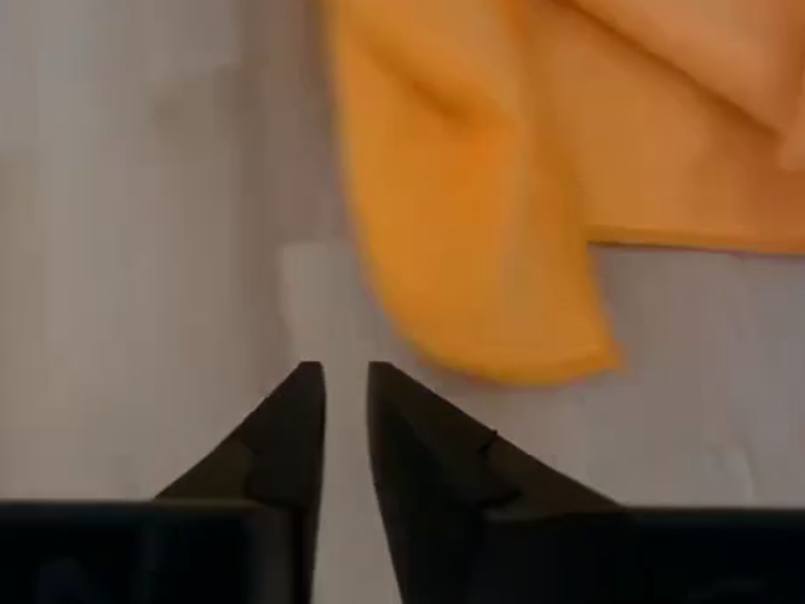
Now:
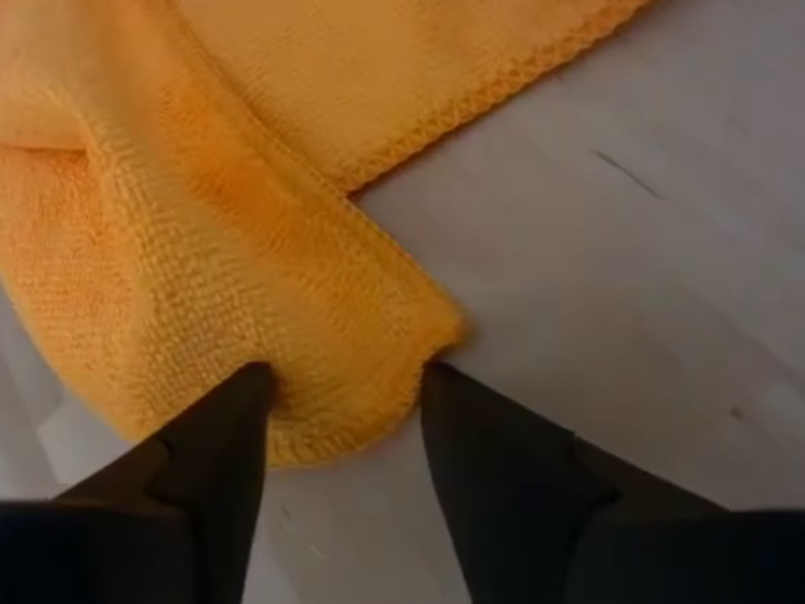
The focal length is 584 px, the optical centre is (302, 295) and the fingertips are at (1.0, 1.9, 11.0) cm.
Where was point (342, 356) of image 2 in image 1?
[545, 335]
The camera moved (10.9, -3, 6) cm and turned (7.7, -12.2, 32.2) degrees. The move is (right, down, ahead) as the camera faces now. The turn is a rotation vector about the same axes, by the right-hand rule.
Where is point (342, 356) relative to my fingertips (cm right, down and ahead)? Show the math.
Match in image 1: (545, 335)
Lens distortion: small
Without the rotation = (545, 335) rotated by (-7.7, 12.2, -32.2) degrees = (706, 230)
Shift in x = 706 - 342 = 364 px
Pixels from centre = 706 - 302 = 404 px
Depth = (focal length × move right - pixels from centre × move ahead) / shift = (584 × 10.9 - 404 × 6) / 364 = (6365.6 - 2424) / 364 = 3941.6 / 364 = 10.8 cm
Right of the camera = (x - centre x) × depth / focal length = (342 - 302) × 10.8 / 584 = 0.7 cm
Down from the camera = (y - centre y) × depth / focal length = (356 - 295) × 10.8 / 584 = 1.1 cm
From the fingertips = (right, down, depth) - fingertips = (0.7, 1.1, 10.8) - (1.0, 1.9, 11.0) = (-0.3, -0.8, -0.2) cm
Would closing now pinch that exact spot? yes
